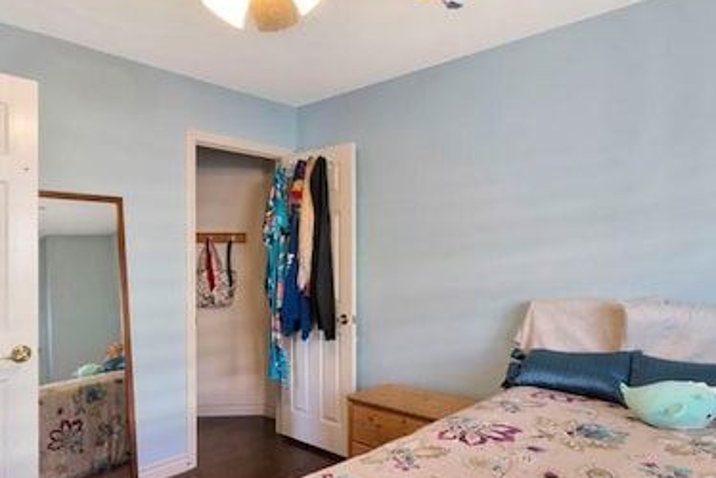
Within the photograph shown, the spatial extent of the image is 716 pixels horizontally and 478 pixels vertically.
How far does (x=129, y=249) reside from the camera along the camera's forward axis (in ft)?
9.69

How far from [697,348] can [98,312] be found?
9.63 feet

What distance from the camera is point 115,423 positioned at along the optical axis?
2741 mm

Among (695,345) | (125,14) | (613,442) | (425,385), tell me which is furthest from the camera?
(425,385)

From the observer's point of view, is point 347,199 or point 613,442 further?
point 347,199

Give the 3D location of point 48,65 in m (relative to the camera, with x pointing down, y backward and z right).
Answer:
(-0.90, -2.70, -1.60)

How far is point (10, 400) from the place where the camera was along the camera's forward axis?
6.86ft

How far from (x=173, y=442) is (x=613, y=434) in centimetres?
259

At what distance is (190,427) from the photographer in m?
3.12

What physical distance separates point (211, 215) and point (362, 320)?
76.6 inches

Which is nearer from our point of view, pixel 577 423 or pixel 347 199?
pixel 577 423

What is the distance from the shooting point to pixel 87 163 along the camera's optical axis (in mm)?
2801

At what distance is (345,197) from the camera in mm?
3381

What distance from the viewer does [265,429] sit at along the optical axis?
3966 millimetres

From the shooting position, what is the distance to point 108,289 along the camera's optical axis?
2.80m

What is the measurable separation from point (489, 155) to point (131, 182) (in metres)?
2.10

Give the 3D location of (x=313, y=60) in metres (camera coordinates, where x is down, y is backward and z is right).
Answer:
(-1.05, -2.96, -0.25)

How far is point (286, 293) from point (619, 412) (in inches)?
89.6

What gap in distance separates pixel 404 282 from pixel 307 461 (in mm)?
1393

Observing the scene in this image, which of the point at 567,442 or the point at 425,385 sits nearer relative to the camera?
the point at 567,442

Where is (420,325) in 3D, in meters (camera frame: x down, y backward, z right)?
(0.56, -3.05, 0.40)

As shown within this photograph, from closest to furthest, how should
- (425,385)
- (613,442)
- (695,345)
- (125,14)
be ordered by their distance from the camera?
(613,442) < (695,345) < (125,14) < (425,385)

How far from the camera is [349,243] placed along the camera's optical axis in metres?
3.36
